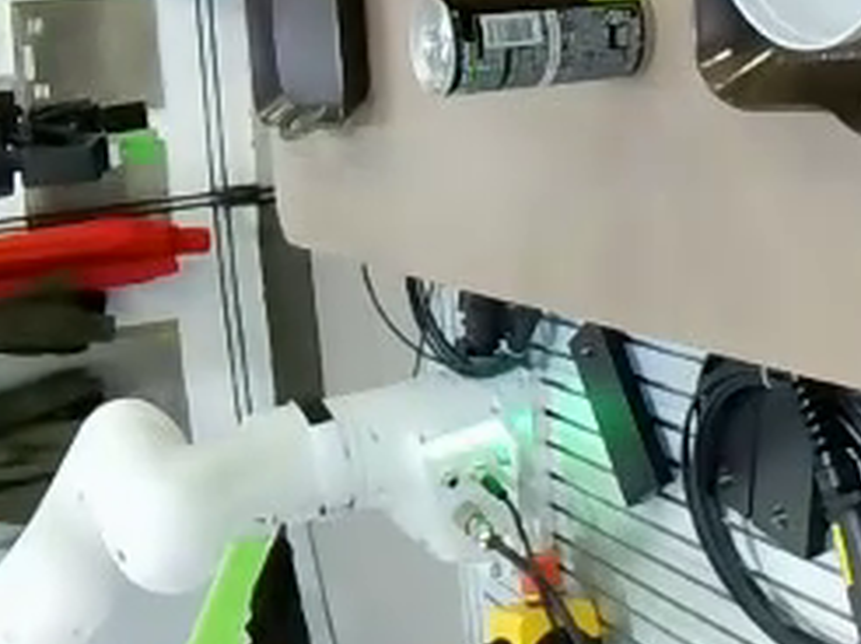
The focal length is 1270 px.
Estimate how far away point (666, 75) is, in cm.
64.1
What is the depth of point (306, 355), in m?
4.73
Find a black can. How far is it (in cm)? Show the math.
Position in the image: (540, 36)
Opposite edges: (411, 49), (644, 29)
Size in pixels = sqrt((644 - 411)^2 + (49 - 29)^2) = 234 px
Physical size ≈ 11.9 cm
Depth = focal length * physical size / size in pixels = 1270 * 11.9 / 234 = 64.6 cm
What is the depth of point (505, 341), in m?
1.15
